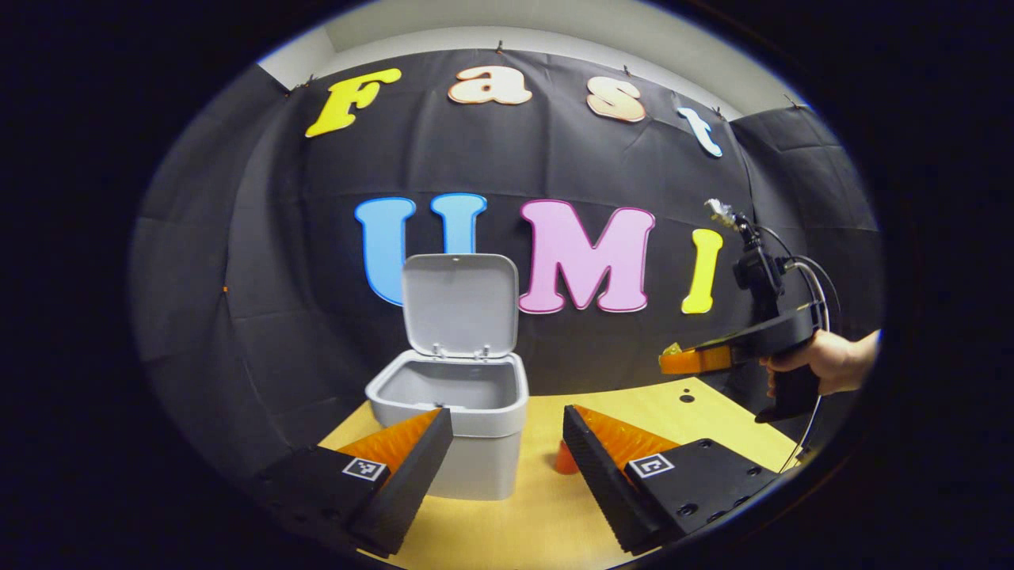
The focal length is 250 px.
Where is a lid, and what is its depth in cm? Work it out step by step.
Location: (459, 286)
Edge pixels: (403, 305), (516, 305)
Span in pixels = 516 - 403 = 113 px
Actual span ~ 20.3 cm
Depth = focal length * actual span / span in pixels = 250 * 20.3 / 113 = 44.9 cm
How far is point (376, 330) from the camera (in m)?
0.64
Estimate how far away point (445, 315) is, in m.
0.43
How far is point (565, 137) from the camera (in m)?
0.54
